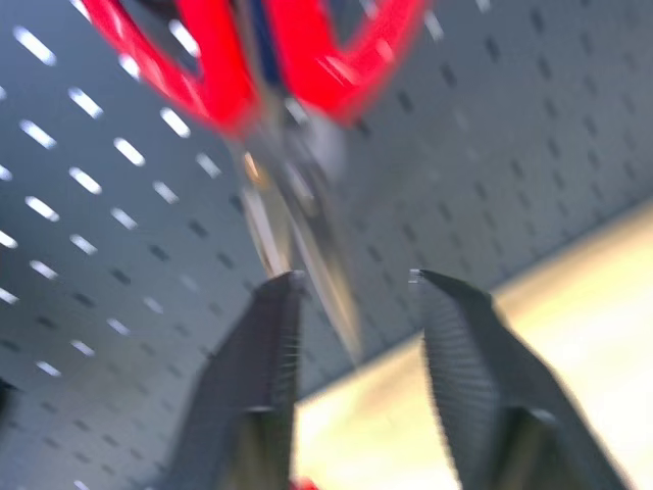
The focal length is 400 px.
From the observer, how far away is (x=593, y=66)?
0.210 metres

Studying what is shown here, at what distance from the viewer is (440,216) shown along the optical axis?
9.42 inches

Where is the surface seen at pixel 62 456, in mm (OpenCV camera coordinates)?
(-188, 150, 283)

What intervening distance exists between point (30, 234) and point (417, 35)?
0.647ft

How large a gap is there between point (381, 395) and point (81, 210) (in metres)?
0.209

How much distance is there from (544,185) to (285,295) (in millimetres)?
222

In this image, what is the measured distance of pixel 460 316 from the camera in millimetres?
76

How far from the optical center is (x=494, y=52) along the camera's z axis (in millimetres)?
189

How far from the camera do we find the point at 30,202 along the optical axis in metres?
0.175

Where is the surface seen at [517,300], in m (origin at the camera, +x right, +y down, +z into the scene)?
(0.129, 0.036, 0.271)

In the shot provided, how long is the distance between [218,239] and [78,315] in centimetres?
9.0

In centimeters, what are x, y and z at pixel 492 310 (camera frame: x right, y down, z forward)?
(3.2, 1.2, 7.7)

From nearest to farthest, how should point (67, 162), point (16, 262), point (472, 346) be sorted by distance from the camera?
point (472, 346)
point (67, 162)
point (16, 262)

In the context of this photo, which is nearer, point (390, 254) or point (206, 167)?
point (206, 167)

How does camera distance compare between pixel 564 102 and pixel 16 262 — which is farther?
pixel 564 102

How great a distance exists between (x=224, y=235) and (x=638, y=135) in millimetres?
255

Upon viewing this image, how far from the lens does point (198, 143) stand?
17.5cm

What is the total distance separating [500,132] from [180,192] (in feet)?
0.555

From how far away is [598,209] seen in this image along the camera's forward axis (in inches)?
10.77

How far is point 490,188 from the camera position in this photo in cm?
23.8

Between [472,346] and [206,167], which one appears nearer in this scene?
[472,346]

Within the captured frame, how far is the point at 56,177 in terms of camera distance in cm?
17.1

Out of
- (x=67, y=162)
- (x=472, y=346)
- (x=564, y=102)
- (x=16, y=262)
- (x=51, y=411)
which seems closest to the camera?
(x=472, y=346)
